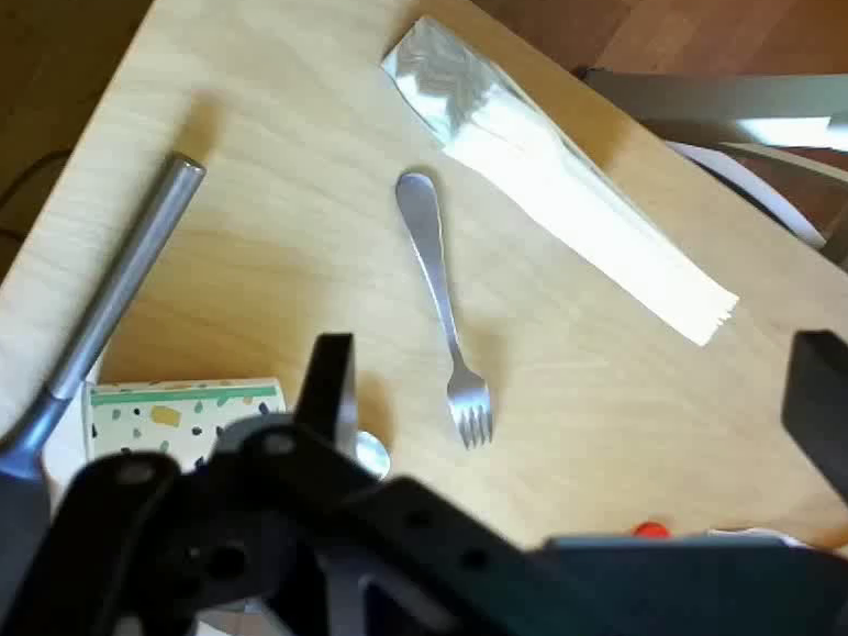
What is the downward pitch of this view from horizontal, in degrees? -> 61
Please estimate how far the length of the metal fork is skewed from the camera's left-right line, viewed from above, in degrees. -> 77
